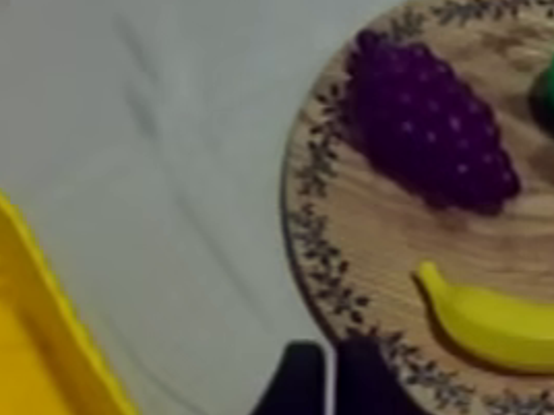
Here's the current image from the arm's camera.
[request] Please tell me the depth of point x=197, y=405 as seen from the camera. Use meters.
[reply] 0.443
[request] In three-dimensional space, how far apart are point x=240, y=141 and the grapes seen at x=426, y=120 (meters)?
[reply] 0.125
[request] Point x=52, y=290 closer than the grapes seen at x=426, y=120?
[reply] Yes
[request] Checking: how far is point x=269, y=294 from point x=29, y=318 (meters)?
[reply] 0.148
[request] Length of the straight line joining point x=52, y=290 and point x=63, y=349 (meters)?
[reply] 0.108
[request] Next: point x=296, y=7 or point x=63, y=349, which is closer to the camera?
[reply] point x=63, y=349
